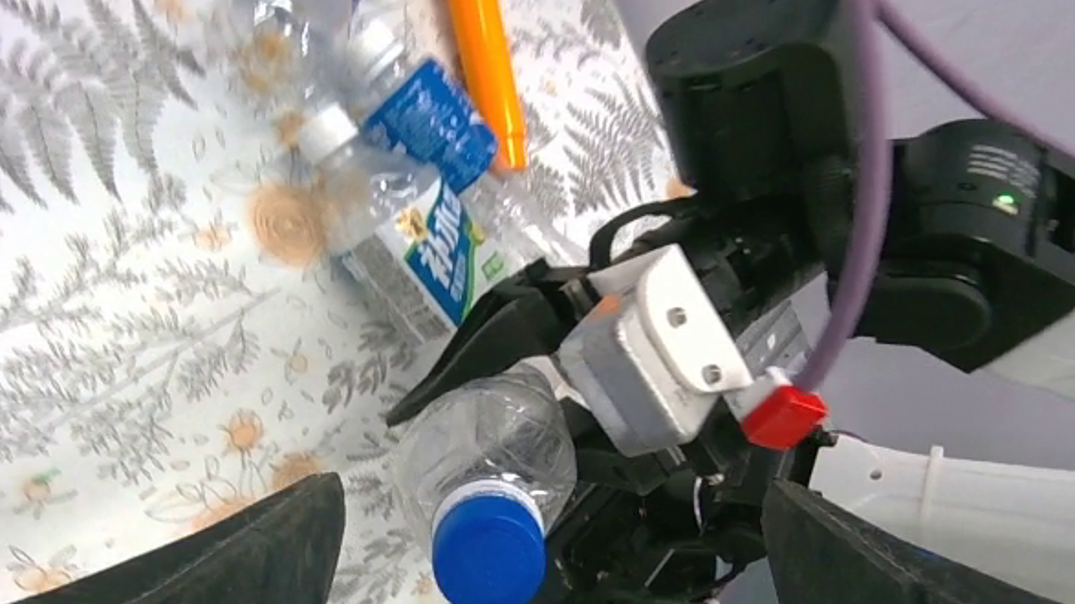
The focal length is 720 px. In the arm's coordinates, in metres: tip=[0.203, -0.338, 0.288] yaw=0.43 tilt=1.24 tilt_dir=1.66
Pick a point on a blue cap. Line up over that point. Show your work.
Blue cap: at (488, 540)
Spot straight below the gripper: (169, 537)
Gap right in the picture ≈ 0.014 m
Gap up in the picture ≈ -0.008 m
Picture right, in the arm's axes = (cos(yaw), sin(yaw)) = (cos(0.43), sin(0.43)) = (0.909, 0.417)
Picture up, in the arm's axes = (-sin(yaw), cos(yaw)) = (-0.417, 0.909)
Move = gap right × picture right + gap up × picture up = 0.014 × (0.909, 0.417) + (-0.008) × (-0.417, 0.909) = (0.016, -0.001) m
Target = tip + move = (0.203, -0.338) + (0.016, -0.001) = (0.219, -0.339) m
Length of the move = √(0.016² + (-0.001)²) = 0.016 m
Already lined up (within 0.02 m)? 0.016 < 0.02, so yes
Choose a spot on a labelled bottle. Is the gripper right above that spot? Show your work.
Labelled bottle: at (401, 229)
Spot straight below the gripper: (169, 537)
Gap right in the picture ≈ 0.073 m
Gap up in the picture ≈ 0.157 m
Picture right, in the arm's axes = (cos(yaw), sin(yaw)) = (cos(0.43), sin(0.43)) = (0.909, 0.417)
Picture up, in the arm's axes = (-sin(yaw), cos(yaw)) = (-0.417, 0.909)
Move = gap right × picture right + gap up × picture up = 0.073 × (0.909, 0.417) + 0.157 × (-0.417, 0.909) = (0.001, 0.173) m
Target = tip + move = (0.203, -0.338) + (0.001, 0.173) = (0.204, -0.165) m
Length of the move = √(0.001² + 0.173²) = 0.173 m
Lined up (within 0.02 m)? 0.173 ≥ 0.02, so no
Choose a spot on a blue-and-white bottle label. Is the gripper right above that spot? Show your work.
Blue-and-white bottle label: at (431, 118)
Spot straight below the gripper: (169, 537)
Gap right in the picture ≈ 0.086 m
Gap up in the picture ≈ 0.229 m
Picture right, in the arm's axes = (cos(yaw), sin(yaw)) = (cos(0.43), sin(0.43)) = (0.909, 0.417)
Picture up, in the arm's axes = (-sin(yaw), cos(yaw)) = (-0.417, 0.909)
Move = gap right × picture right + gap up × picture up = 0.086 × (0.909, 0.417) + 0.229 × (-0.417, 0.909) = (-0.017, 0.244) m
Target = tip + move = (0.203, -0.338) + (-0.017, 0.244) = (0.186, -0.094) m
Length of the move = √((-0.017)² + 0.244²) = 0.245 m
Lined up (within 0.02 m)? 0.245 ≥ 0.02, so no
